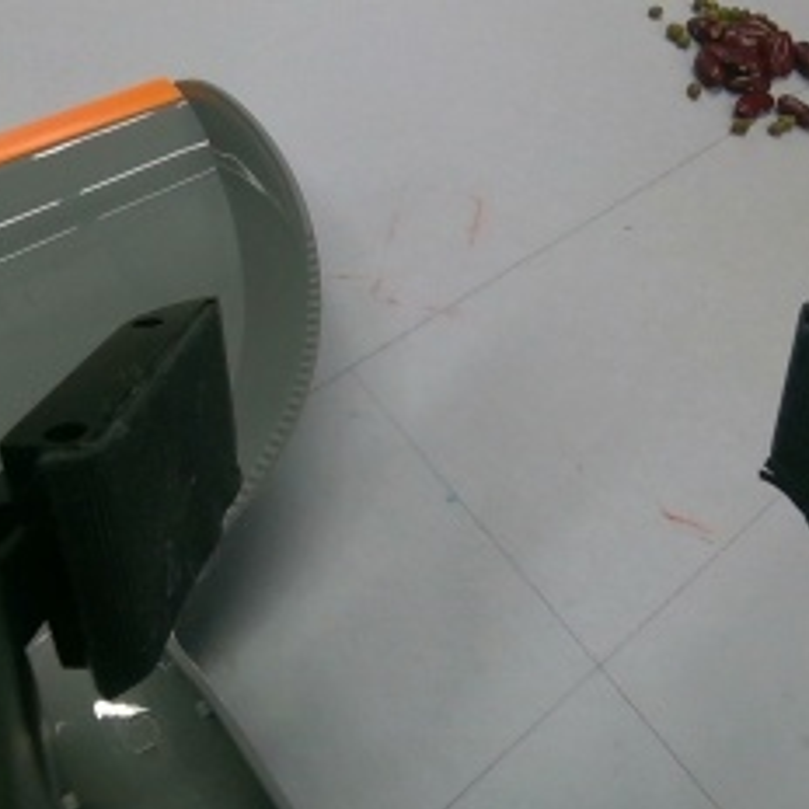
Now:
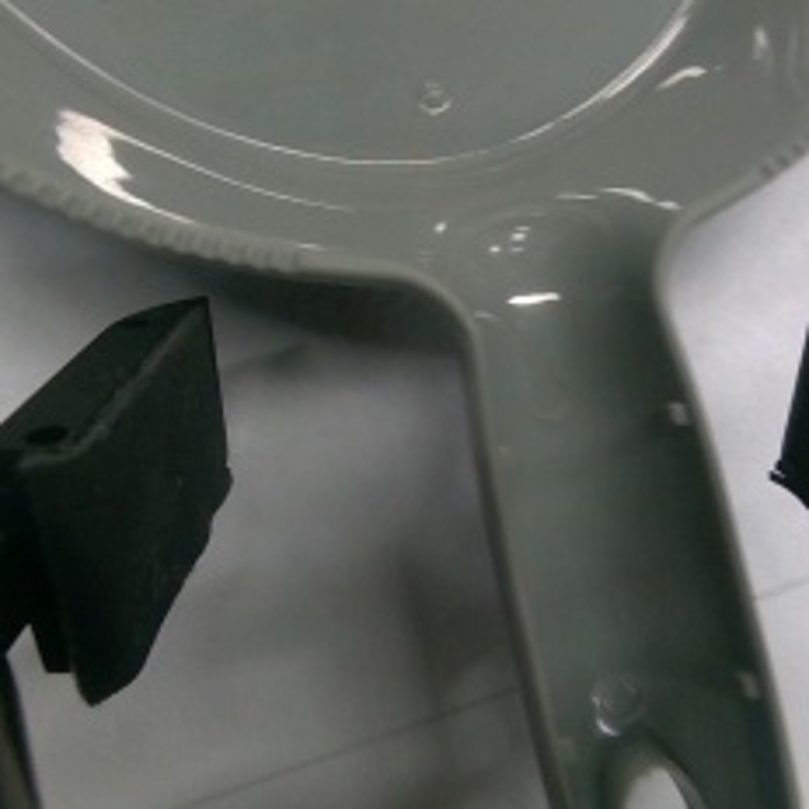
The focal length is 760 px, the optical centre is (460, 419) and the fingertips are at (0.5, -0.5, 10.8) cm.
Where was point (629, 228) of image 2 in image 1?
[217, 573]
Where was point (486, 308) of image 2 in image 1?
[75, 720]
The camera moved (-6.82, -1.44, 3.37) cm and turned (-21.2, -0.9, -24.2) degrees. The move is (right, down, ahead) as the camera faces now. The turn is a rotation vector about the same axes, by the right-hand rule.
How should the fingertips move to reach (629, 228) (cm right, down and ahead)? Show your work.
Match in image 1: (217, 573)
Lens distortion: small
Corrected for the turn = (217, 573) rotated by (21.2, 0.9, 24.2) degrees = (243, 184)
Shift in x = 243 - 629 = -386 px
Pixels from centre = 243 - 460 = -217 px
Depth = (focal length · move right - pixels from centre · move ahead) / shift = (760 · (-6.82) - (-217) · 3.37) / (-386) = (-5183.2 - (-731.29)) / (-386) = -4451.91 / (-386) = 11.5 cm
Right of the camera = (x - centre x) · depth / focal length = (629 - 460) · 11.5 / 760 = 2.6 cm
Down from the camera = (y - centre y) · depth / focal length = (228 - 419) · 11.5 / 760 = -2.9 cm
Offset = (right, down, depth) - fingertips = (2.6, -2.9, 11.5) - (0.5, -0.5, 10.8) = (2.1, -2.4, 0.7) cm
Between the fingers? no
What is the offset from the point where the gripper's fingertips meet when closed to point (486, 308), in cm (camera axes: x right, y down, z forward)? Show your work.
Match in image 1: (75, 720)
Lens distortion: small
Corrected for the turn = (75, 720) rotated by (21.2, 0.9, 24.2) degrees = (74, 261)
Shift in x = 74 - 486 = -412 px
Pixels from centre = 74 - 460 = -386 px
Depth = (focal length · move right - pixels from centre · move ahead) / shift = (760 · (-6.82) - (-386) · 3.37) / (-412) = (-5183.2 - (-1300.82)) / (-412) = -3882.38 / (-412) = 9.4 cm
Right of the camera = (x - centre x) · depth / focal length = (486 - 460) · 9.4 / 760 = 0.3 cm
Down from the camera = (y - centre y) · depth / focal length = (308 - 419) · 9.4 / 760 = -1.4 cm
Offset = (right, down, depth) - fingertips = (0.3, -1.4, 9.4) - (0.5, -0.5, 10.8) = (-0.2, -0.9, -1.4) cm
Between the fingers? maybe
